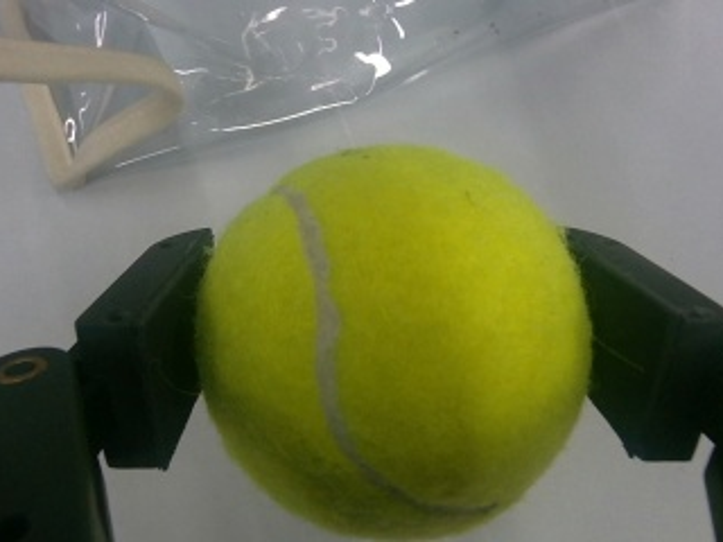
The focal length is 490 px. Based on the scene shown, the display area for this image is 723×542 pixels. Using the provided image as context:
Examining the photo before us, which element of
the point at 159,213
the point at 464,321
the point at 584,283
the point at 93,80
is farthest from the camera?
the point at 159,213

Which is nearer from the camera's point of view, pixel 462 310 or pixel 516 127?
pixel 462 310

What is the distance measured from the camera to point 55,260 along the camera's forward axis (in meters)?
0.17

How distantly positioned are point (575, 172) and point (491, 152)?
0.100ft

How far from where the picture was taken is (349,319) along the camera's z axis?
65 mm

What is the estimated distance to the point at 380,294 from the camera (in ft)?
0.22

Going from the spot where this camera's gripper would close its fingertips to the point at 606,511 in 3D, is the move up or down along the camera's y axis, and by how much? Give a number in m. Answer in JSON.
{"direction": "down", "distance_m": 0.071}

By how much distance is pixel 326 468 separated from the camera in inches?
2.59

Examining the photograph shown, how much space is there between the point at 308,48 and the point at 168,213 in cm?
8.1

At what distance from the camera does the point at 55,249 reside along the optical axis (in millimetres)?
173

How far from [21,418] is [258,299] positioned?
3.2 centimetres

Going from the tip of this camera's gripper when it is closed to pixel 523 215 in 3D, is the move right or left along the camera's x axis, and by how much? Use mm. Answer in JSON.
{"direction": "right", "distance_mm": 20}

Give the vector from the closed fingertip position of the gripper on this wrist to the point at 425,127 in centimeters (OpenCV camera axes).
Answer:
(1.8, -5.9, 6.8)

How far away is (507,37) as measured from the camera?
186 mm

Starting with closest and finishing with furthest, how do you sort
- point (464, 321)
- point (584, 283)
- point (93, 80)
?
1. point (464, 321)
2. point (584, 283)
3. point (93, 80)

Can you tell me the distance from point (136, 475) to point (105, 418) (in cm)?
10.7

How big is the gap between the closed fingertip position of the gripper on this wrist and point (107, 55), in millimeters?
90

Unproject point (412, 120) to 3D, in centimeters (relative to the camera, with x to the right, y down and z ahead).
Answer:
(1.9, -5.5, 18.1)

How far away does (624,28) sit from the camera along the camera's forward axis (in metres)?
0.19

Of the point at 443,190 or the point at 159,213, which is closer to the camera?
the point at 443,190

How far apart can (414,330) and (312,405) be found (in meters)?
0.02

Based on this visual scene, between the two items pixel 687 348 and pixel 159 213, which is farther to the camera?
pixel 159 213

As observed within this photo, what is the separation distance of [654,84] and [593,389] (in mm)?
145

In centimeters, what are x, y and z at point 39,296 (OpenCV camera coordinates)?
(-11.5, 0.9, 17.1)

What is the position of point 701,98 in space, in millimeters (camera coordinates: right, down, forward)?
(124, -63, 182)

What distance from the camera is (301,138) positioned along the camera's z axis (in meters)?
0.18

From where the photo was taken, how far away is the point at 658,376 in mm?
74
